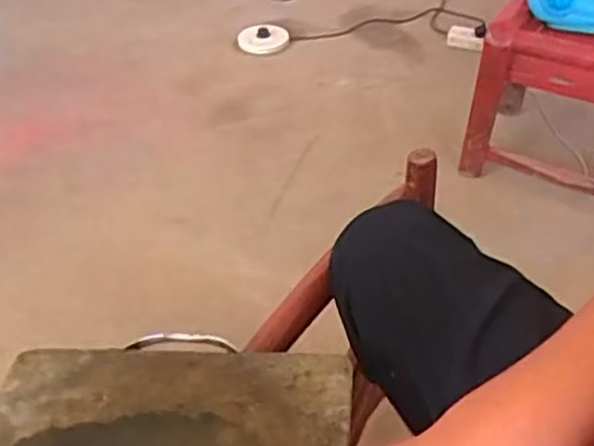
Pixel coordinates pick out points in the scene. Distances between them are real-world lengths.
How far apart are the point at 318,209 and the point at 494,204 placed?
0.336 metres

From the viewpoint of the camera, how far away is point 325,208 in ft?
4.243

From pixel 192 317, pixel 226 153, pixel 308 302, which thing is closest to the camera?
pixel 308 302

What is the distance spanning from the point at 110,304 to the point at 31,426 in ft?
1.942

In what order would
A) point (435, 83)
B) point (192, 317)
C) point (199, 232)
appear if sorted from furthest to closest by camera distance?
point (435, 83), point (199, 232), point (192, 317)

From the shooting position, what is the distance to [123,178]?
135.3 cm

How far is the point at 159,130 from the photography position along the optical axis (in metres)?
1.496

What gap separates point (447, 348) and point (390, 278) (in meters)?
0.077

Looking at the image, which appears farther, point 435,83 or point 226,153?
point 435,83

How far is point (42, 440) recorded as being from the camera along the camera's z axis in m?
0.527

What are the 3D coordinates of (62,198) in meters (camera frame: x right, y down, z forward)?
(-0.418, -0.042, 1.289)

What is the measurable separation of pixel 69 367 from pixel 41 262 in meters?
0.639

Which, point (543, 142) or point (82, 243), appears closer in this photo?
point (82, 243)

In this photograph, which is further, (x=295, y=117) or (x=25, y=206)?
(x=295, y=117)

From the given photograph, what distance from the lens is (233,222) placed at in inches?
49.39

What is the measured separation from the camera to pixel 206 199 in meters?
1.314

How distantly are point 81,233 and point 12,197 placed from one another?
15.0cm

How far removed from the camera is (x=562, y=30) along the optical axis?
3.882 feet

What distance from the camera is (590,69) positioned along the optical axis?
3.735 ft

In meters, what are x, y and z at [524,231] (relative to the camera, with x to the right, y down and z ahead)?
(0.417, 0.017, 1.288)

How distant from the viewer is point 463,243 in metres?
0.595

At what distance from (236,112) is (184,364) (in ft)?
3.248

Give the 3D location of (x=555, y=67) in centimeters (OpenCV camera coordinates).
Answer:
(42.3, -25.3, 115.3)
